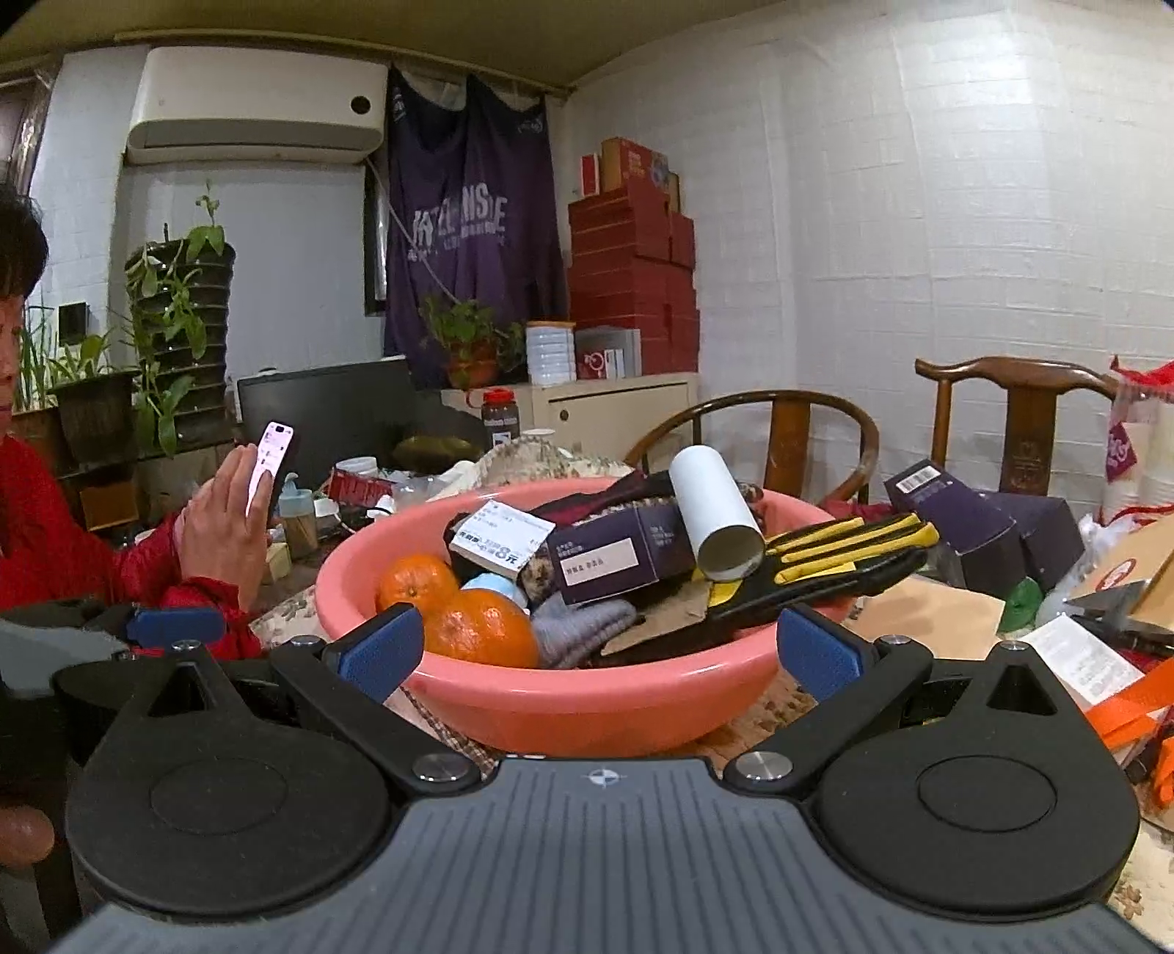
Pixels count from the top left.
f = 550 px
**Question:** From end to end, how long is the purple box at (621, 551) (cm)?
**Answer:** Approx. 7.8 centimetres.

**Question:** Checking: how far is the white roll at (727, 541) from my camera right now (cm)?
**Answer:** Approx. 29.5 centimetres.

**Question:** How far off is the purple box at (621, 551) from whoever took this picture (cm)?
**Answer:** Approx. 29.1 centimetres.

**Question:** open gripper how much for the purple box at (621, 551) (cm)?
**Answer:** Approx. 4.3 centimetres.

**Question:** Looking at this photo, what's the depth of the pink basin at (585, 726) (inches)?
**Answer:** Approx. 8.9 inches.

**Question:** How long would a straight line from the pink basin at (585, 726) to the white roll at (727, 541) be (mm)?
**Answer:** Approx. 127 millimetres.

